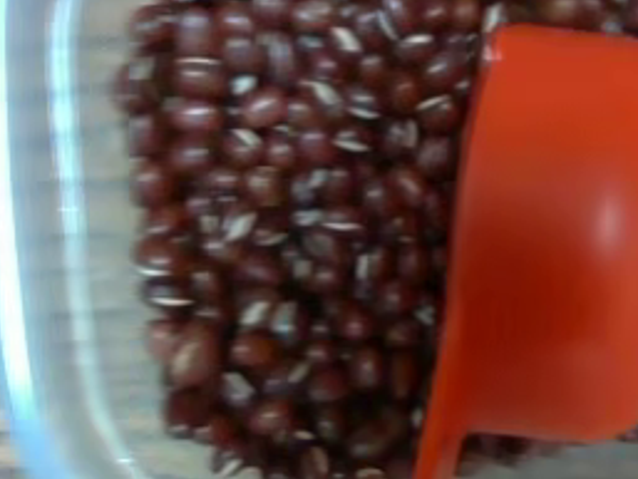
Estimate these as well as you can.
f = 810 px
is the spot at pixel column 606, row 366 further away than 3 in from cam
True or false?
True.
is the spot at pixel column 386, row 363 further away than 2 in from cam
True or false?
True.
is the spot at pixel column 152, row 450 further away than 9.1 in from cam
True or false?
False.
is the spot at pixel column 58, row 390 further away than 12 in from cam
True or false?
False.
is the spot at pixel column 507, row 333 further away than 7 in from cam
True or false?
False.
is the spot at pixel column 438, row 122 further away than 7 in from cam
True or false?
False.
